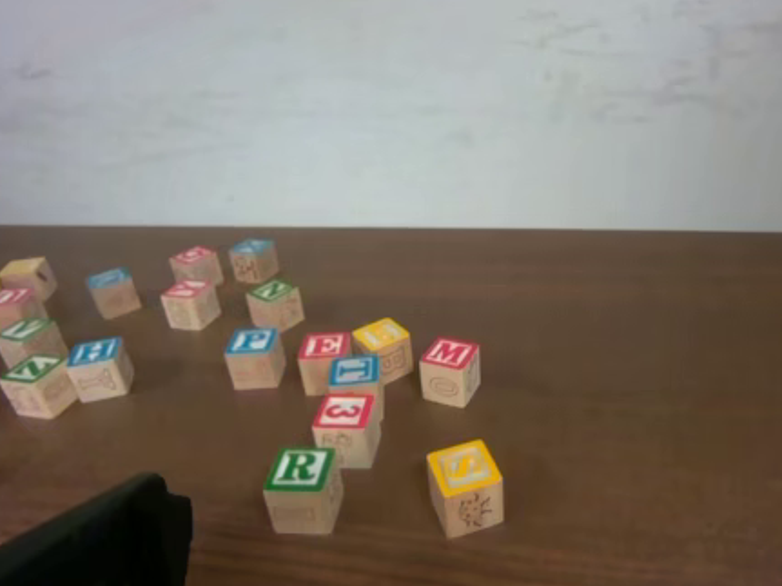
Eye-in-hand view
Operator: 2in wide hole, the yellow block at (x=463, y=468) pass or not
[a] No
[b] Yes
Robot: b
